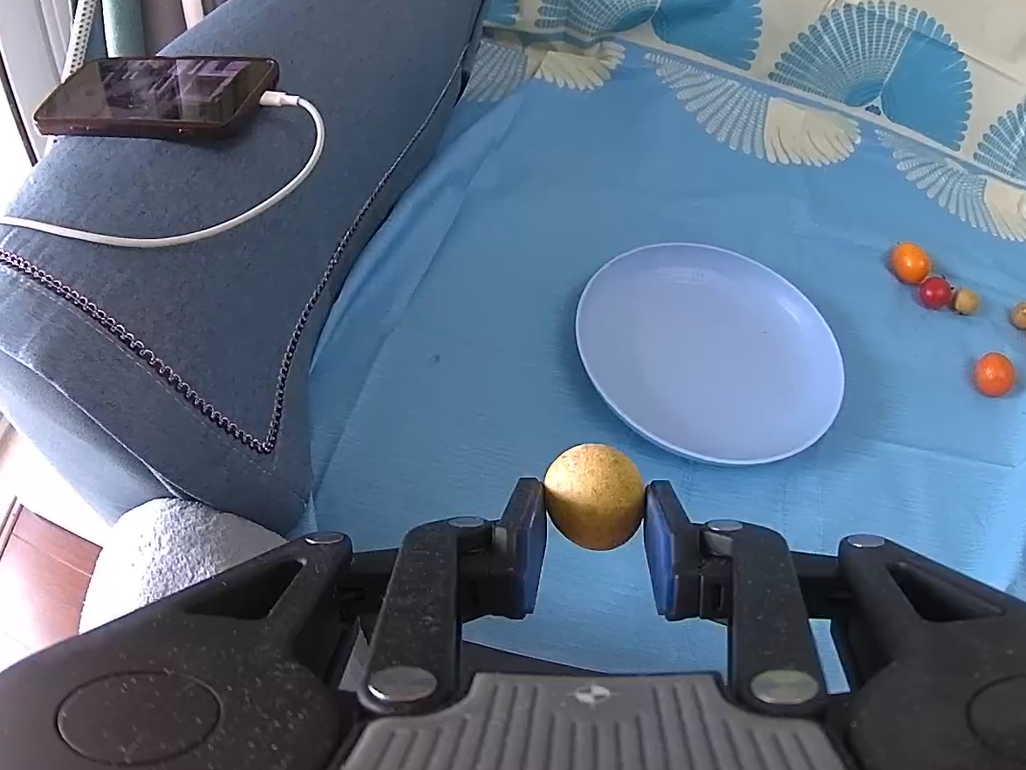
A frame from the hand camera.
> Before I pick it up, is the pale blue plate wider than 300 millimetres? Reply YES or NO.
NO.
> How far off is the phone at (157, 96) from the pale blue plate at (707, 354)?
404 millimetres or so.
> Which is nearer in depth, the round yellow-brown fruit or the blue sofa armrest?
The round yellow-brown fruit.
